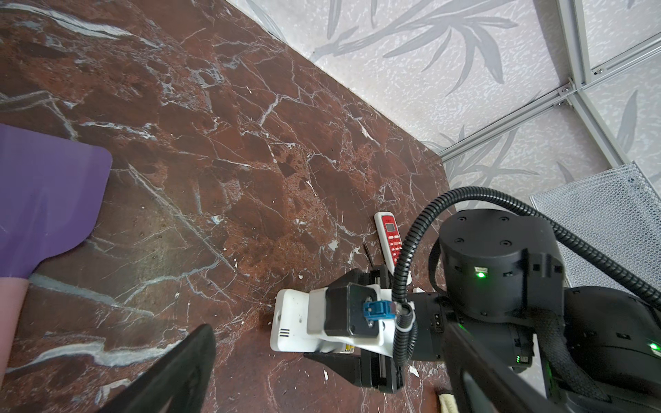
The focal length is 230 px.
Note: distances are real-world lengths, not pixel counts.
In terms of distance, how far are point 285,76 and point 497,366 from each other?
46.1cm

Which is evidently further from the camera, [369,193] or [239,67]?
[369,193]

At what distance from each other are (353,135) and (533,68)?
0.516 metres

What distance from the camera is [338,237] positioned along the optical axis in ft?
1.233

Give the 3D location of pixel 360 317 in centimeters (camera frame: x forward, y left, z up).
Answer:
(16.9, -2.3, -7.6)

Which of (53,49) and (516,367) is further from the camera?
(53,49)

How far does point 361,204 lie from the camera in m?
0.444

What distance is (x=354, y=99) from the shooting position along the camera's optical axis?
1.847ft

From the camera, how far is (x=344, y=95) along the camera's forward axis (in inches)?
21.10

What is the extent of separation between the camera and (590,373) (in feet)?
0.487

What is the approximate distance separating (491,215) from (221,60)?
0.384 metres

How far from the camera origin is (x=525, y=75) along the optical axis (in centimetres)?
61.4

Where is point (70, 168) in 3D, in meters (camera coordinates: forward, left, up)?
(0.179, 0.201, 0.027)

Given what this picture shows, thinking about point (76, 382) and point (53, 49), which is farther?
point (53, 49)

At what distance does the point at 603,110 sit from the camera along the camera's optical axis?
0.591 m

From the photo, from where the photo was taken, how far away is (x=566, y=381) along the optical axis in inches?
5.85

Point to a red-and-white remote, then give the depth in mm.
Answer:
(390, 237), 440 mm

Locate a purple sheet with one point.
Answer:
(46, 193)

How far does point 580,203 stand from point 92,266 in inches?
33.30
